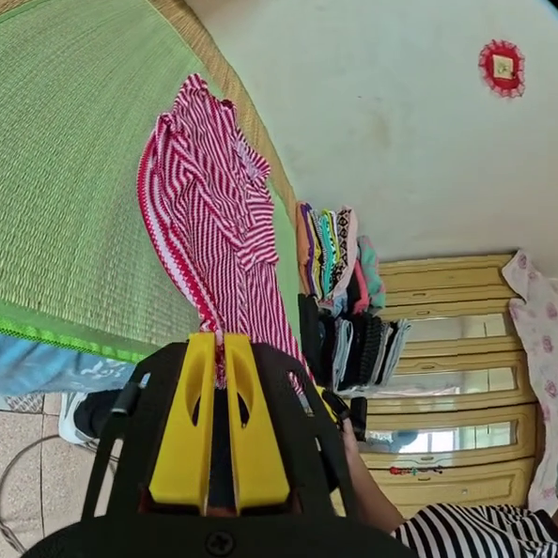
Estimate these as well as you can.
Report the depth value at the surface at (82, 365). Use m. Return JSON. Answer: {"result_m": 0.241}
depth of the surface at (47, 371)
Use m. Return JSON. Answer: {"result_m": 0.216}
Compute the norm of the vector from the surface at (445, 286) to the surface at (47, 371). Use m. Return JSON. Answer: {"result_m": 2.426}
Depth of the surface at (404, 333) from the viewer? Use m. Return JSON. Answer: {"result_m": 1.665}
